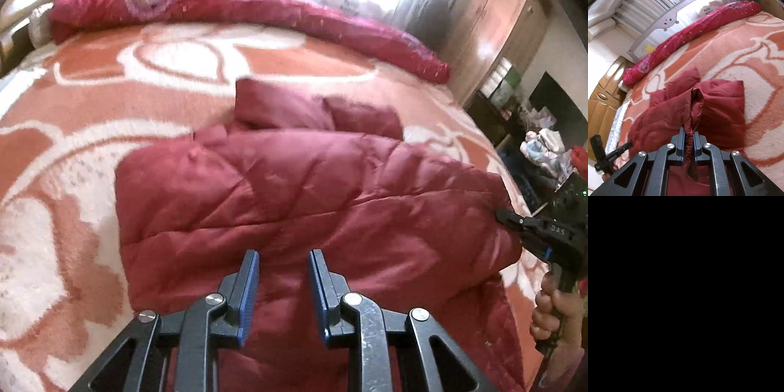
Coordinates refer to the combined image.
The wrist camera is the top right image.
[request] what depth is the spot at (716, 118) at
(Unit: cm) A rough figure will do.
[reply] 15 cm
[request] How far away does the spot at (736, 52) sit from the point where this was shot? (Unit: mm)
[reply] 285 mm
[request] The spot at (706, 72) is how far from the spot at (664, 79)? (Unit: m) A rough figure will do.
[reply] 0.30 m
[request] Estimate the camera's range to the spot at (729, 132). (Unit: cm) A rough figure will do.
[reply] 14 cm
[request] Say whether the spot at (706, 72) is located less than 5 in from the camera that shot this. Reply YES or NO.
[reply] NO
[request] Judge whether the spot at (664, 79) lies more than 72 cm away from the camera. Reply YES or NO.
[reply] NO
